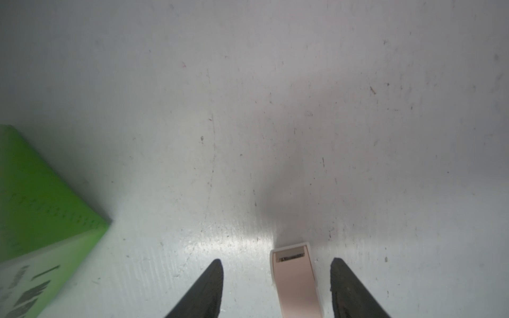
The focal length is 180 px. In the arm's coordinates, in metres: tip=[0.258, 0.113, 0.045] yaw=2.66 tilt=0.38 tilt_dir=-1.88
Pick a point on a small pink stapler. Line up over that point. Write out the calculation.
Small pink stapler: pixel (295, 281)
Going straight down, the gripper lands at: (276, 238)
Gap right in the image ~ 0.012 m
Gap up in the image ~ -0.017 m
Image right, in the arm's axes = (cos(yaw), sin(yaw)) = (cos(2.66), sin(2.66)) = (-0.886, 0.463)
Image up, in the arm's axes = (-sin(yaw), cos(yaw)) = (-0.463, -0.886)
Move = gap right * image right + gap up * image up = 0.012 * (-0.886, 0.463) + (-0.017) * (-0.463, -0.886) = (-0.003, 0.021) m
Goal = tip + move = (0.258, 0.113) + (-0.003, 0.021) = (0.255, 0.134) m
Distance to move = sqrt((-0.003)**2 + 0.021**2) = 0.021 m
Already lined up (within 0.02 m)? 0.021 >= 0.02, so no
